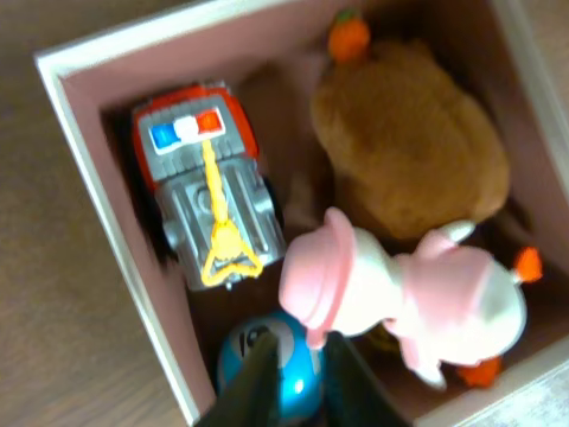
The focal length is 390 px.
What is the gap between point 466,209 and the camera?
0.169m

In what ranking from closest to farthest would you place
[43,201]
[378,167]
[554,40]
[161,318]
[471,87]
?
[161,318] < [378,167] < [471,87] < [43,201] < [554,40]

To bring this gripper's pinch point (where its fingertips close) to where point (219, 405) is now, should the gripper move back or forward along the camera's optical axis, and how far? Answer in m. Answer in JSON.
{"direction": "back", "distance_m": 0.033}

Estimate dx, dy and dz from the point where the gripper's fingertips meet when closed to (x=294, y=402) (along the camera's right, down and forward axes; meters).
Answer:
(0.000, 0.054, 0.083)

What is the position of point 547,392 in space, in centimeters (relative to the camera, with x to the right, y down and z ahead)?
(18.2, 12.4, 25.4)

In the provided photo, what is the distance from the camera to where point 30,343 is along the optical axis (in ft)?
0.724

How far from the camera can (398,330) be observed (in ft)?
0.557

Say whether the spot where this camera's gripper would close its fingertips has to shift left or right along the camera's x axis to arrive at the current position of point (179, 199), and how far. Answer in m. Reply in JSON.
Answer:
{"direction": "left", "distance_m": 0.048}

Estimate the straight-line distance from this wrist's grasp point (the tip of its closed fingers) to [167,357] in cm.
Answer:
6.7

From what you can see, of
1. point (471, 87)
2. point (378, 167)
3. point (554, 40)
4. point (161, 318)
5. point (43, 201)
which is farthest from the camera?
point (554, 40)

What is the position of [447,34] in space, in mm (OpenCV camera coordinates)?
(86, -94, 198)

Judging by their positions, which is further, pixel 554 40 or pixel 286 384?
pixel 554 40

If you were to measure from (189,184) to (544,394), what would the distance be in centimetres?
27.5

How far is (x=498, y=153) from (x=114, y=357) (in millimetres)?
229

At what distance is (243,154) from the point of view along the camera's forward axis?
6.80 inches

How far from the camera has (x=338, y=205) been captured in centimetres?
20.6

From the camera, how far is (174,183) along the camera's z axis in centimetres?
16.3

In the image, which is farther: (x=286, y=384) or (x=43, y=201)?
(x=43, y=201)

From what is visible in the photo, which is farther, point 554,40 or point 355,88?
point 554,40

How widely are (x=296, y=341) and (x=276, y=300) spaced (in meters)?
0.052

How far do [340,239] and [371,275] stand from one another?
2.0cm

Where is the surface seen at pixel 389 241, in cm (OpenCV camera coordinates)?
(5.2, 1.4, 18.6)

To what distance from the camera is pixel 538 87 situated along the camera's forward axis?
0.546ft

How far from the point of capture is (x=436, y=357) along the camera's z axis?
6.45 inches

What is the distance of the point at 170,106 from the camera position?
17.3 cm

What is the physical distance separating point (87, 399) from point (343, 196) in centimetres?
18.3

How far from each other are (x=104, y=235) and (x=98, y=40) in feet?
0.389
